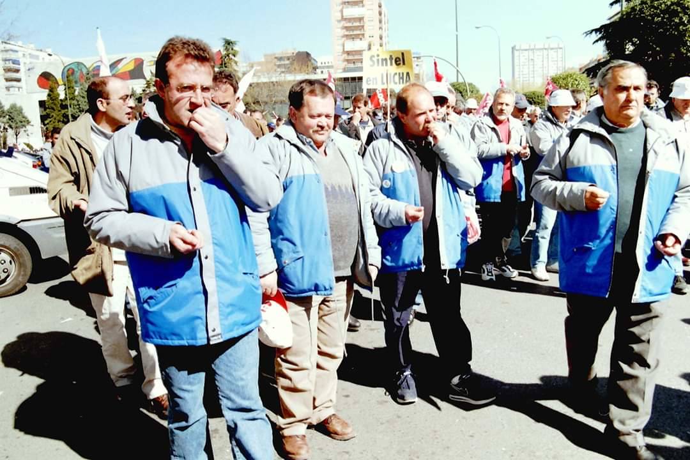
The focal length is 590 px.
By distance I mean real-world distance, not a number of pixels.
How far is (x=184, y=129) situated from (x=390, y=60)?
20.3 ft

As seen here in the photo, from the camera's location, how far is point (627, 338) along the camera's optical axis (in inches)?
130

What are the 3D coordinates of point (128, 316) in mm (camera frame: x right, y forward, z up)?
(-2137, 5855, -856)

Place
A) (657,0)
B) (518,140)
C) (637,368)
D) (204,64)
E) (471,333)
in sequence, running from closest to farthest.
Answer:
(204,64), (637,368), (471,333), (518,140), (657,0)

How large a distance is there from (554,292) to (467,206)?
2753 millimetres

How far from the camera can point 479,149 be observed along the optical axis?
21.8ft

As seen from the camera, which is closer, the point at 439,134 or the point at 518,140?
the point at 439,134

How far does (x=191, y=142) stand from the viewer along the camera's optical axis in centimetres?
250

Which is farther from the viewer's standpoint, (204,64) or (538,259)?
(538,259)

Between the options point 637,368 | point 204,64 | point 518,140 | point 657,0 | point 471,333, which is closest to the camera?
point 204,64

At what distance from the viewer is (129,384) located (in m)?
4.12

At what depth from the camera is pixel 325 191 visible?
3.39m

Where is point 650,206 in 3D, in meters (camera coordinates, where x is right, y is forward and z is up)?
(1.66, 3.22, 0.13)

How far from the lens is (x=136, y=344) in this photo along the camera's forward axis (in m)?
5.22

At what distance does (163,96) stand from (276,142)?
0.97 meters

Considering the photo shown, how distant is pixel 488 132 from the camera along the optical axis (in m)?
6.79

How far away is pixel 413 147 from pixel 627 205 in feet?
4.42

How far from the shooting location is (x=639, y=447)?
3.18 metres

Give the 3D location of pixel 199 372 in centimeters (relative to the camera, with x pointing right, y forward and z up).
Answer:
(-64, 261, -63)

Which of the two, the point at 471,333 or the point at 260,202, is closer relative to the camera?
the point at 260,202

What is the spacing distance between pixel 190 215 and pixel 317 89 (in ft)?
4.15

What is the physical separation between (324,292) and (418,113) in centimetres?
130

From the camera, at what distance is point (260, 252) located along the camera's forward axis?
9.67 feet
